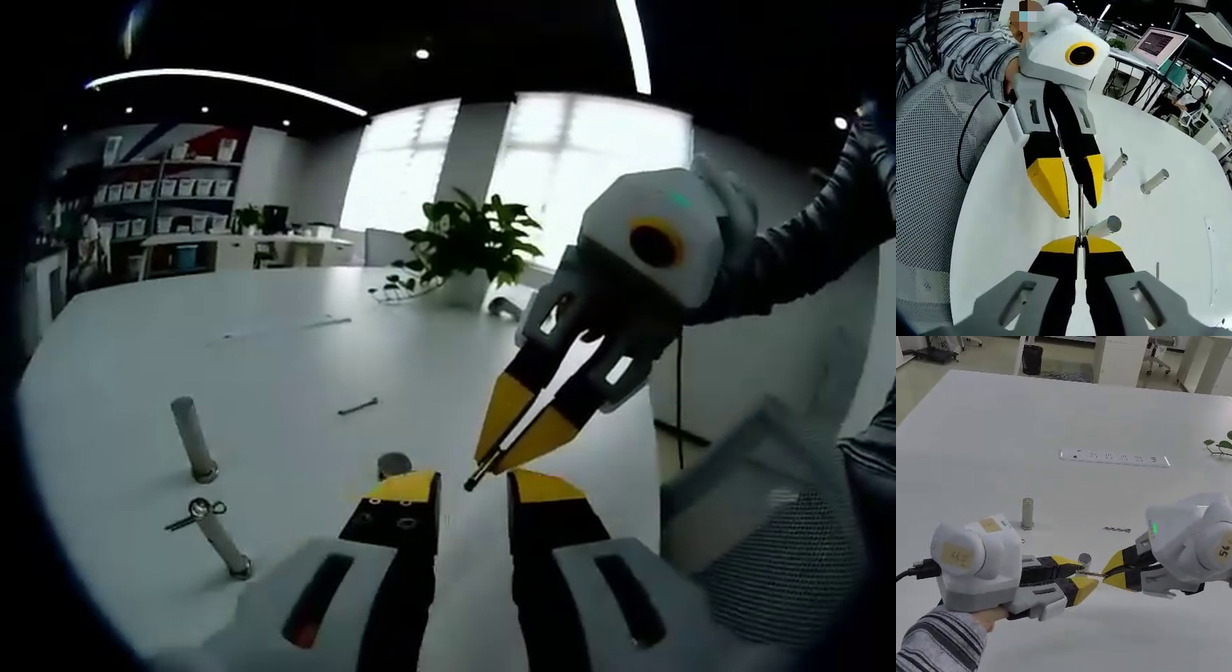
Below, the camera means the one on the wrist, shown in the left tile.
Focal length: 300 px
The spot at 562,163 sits 7.5 ft from the camera.
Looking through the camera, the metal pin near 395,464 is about 0.5 ft away.
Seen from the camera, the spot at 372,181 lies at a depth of 12.1 ft.
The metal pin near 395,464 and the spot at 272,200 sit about 18.9 ft from each other.
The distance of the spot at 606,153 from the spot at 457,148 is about 5.2 ft.
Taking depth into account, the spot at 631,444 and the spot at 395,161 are 13.9 ft apart.
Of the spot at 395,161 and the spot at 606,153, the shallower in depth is the spot at 606,153.
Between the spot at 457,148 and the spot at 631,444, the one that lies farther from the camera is the spot at 457,148.
